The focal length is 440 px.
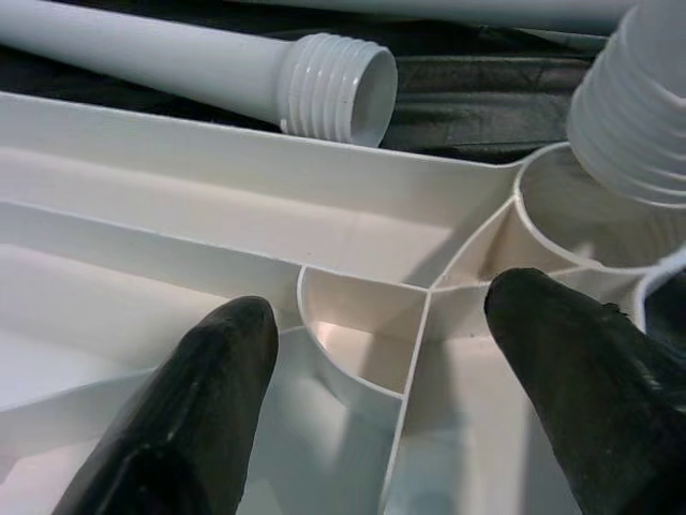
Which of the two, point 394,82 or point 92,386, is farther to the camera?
point 394,82

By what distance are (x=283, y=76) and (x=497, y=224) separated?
11.3 centimetres

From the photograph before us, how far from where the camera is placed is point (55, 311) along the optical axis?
17.3cm

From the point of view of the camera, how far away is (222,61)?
0.213 metres

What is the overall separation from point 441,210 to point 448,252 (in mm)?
17

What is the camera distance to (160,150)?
20.1 centimetres

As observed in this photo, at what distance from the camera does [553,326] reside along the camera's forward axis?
7.7 cm

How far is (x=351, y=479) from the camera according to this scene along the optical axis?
0.393 ft

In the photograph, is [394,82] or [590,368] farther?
[394,82]

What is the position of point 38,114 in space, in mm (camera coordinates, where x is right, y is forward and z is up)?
(-147, 212, 69)

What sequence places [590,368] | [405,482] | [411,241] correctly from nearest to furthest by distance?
[590,368]
[405,482]
[411,241]

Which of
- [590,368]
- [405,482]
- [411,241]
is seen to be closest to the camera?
[590,368]

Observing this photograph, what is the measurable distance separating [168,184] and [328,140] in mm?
81

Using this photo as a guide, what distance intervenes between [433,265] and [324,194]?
0.182 feet

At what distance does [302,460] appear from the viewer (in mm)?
125

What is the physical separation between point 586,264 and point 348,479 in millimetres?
90

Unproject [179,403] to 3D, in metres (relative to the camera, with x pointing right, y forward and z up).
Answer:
(-0.022, 0.060, -0.020)

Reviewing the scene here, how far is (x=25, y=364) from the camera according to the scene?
155 mm

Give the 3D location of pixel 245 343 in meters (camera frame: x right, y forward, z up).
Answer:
(-0.018, 0.080, -0.016)

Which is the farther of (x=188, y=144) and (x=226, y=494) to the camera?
(x=188, y=144)

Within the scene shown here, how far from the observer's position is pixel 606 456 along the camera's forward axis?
0.063 meters

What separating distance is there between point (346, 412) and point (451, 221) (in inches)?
3.33

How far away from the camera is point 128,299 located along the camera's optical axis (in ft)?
0.562
